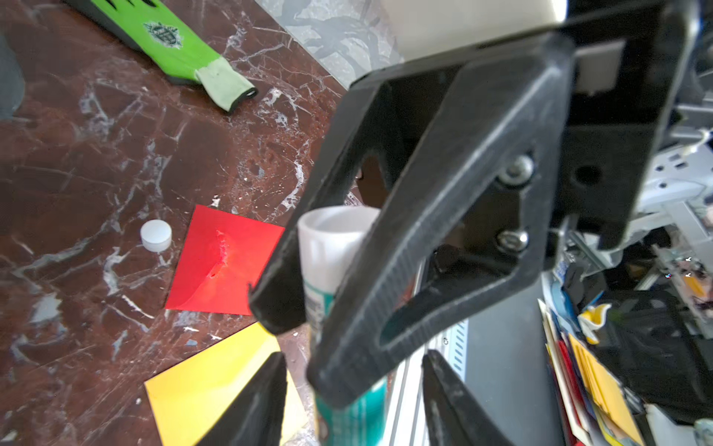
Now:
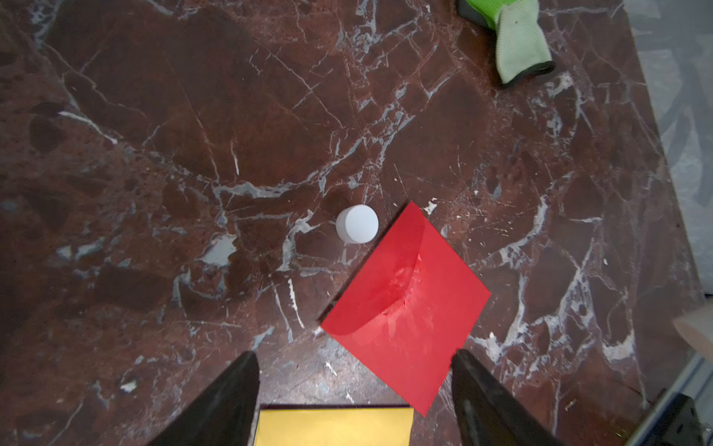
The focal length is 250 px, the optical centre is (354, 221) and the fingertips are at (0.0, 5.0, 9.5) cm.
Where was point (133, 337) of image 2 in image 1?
out of view
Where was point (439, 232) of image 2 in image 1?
[231, 213]
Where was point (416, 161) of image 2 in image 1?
[188, 180]
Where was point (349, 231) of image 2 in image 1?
[157, 244]
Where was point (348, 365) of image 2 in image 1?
[203, 320]
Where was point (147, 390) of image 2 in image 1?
[30, 428]
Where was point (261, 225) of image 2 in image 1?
[75, 275]
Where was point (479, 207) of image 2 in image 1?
[253, 186]
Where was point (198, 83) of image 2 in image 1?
out of view
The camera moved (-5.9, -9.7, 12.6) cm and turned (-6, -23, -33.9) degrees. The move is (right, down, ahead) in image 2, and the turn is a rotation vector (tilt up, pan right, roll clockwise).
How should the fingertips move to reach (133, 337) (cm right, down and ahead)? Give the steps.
In image 1: out of view, so can't triangulate
Depth ≈ 13.5 cm
Right of the camera ≈ -12.0 cm
Down from the camera ≈ 5.8 cm
From the fingertips = (right, down, depth) − fingertips = (-12.0, 5.8, 13.5) − (0.0, 5.0, 9.5) = (-12.0, 0.8, 4.0) cm
Is that point where the fingertips would close? no
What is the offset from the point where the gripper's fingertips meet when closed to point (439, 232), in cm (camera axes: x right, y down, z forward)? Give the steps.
In image 1: (231, 213)
Lens distortion: small
Corrected for the turn = (231, 213) rotated by (6, 23, 33.9) degrees = (364, 155)
Shift in y = 155 − 232 = -77 px
Pixels from centre = 155 − 221 = -66 px
Depth = (focal length × move down − pixels from centre × move ahead) / shift = (250 × (-9.7) − (-66) × 12.6) / (-77) = (-2425 − (-831.6)) / (-77) = -1593.4 / (-77) = 20.7 cm
Right of the camera = (x − centre x) × depth / focal length = (439 − 354) × 20.7 / 250 = 7.0 cm
Down from the camera = (y − centre y) × depth / focal length = (232 − 221) × 20.7 / 250 = 0.9 cm
From the fingertips = (right, down, depth) − fingertips = (7.0, 0.9, 20.7) − (0.0, 5.0, 9.5) = (7.0, -4.1, 11.2) cm
Is that point where the fingertips would close? no
